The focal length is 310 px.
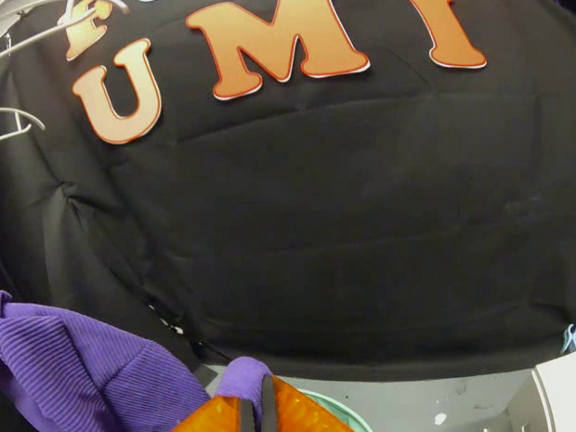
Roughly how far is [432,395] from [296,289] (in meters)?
0.82

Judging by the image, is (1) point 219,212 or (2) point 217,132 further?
(1) point 219,212

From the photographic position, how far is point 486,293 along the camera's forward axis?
0.79 meters

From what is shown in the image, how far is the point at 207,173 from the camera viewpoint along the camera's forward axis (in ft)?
2.56

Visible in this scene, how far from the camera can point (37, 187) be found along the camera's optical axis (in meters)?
0.80

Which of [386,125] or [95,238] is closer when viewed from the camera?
[386,125]

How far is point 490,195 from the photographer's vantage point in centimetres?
67.3

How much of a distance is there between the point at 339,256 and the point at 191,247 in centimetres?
46.1

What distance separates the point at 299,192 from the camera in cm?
76.9

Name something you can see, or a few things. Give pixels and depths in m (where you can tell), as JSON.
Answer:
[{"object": "grey floor", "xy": [449, 420], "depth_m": 0.756}, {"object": "purple garment", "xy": [86, 378]}]

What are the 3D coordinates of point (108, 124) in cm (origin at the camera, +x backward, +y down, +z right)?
(-74.9, -34.6, -53.2)

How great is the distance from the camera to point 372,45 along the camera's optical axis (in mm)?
590

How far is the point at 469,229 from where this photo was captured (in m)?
0.72

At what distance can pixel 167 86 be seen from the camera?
68.6cm

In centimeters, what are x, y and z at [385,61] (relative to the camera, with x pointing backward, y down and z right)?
(-60.3, -43.2, 24.8)

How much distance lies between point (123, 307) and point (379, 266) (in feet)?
3.13

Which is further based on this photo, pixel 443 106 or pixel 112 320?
pixel 112 320

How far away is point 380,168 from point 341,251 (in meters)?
0.28
